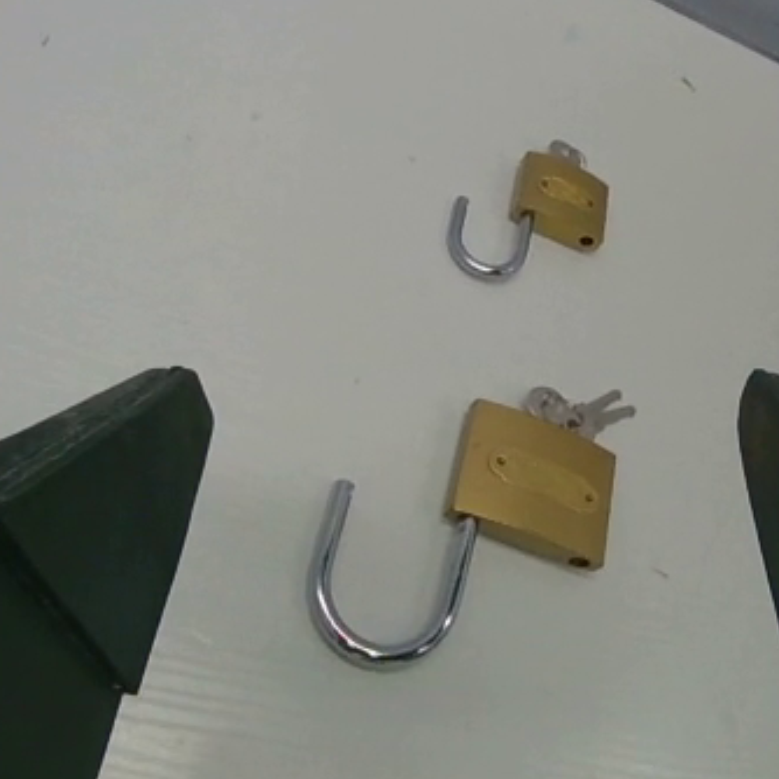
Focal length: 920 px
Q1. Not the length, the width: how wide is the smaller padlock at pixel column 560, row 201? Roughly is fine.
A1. 5 centimeters

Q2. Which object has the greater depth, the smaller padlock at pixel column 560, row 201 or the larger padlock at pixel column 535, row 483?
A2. The smaller padlock

